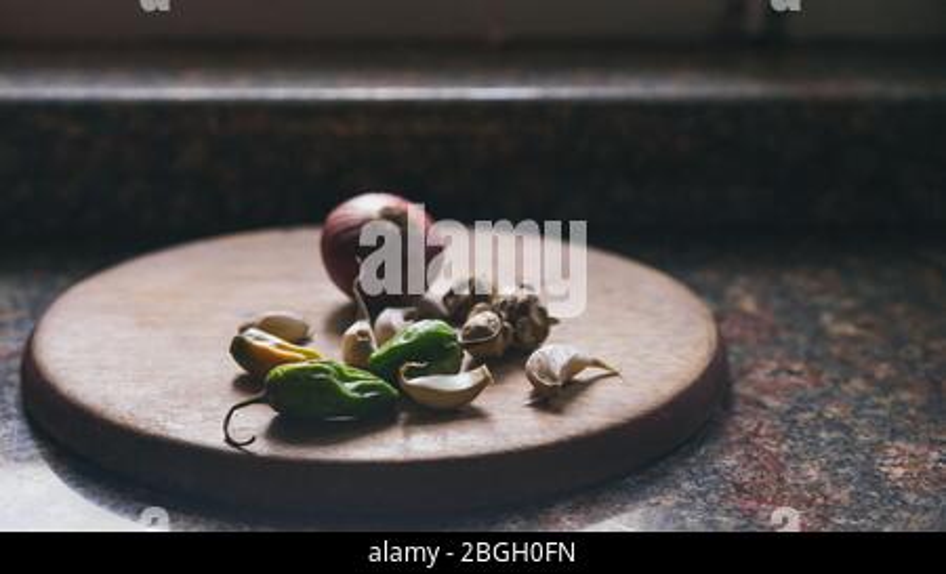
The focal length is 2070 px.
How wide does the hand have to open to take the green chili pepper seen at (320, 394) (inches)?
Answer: 1.0 inches.
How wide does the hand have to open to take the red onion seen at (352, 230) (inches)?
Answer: 2.0 inches.
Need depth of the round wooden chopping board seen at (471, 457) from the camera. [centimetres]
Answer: 83.1 centimetres.
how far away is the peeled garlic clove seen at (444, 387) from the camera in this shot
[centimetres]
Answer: 86.8 centimetres.
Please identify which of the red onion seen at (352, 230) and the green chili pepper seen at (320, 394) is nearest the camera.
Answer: The green chili pepper.
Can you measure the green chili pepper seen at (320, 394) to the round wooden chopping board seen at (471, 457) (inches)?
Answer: 2.8 inches.
